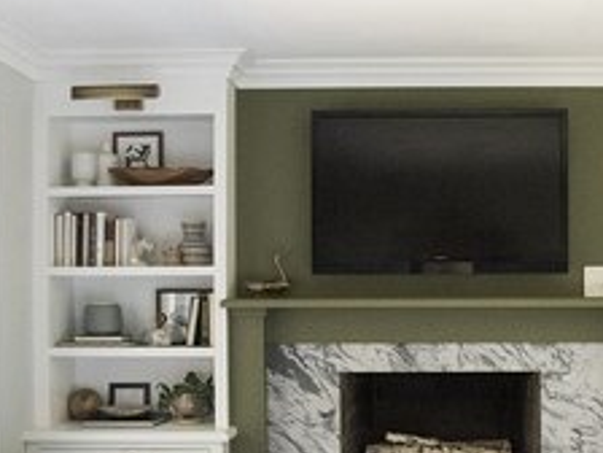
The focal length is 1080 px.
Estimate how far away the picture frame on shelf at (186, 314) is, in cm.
483.2
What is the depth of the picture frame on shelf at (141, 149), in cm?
490.2
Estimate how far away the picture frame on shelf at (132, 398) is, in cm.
498.0
